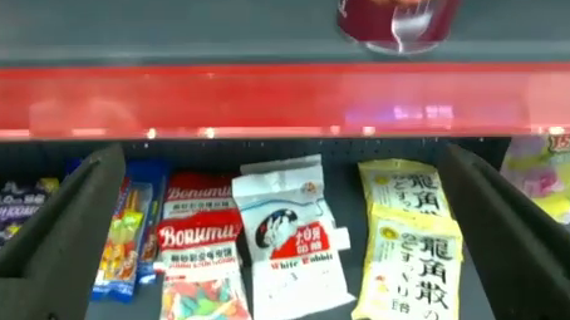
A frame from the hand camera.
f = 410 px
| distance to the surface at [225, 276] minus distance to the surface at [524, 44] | 310 mm |
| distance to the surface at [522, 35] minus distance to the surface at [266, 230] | -341 mm |
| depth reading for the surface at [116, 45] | 232 mm |
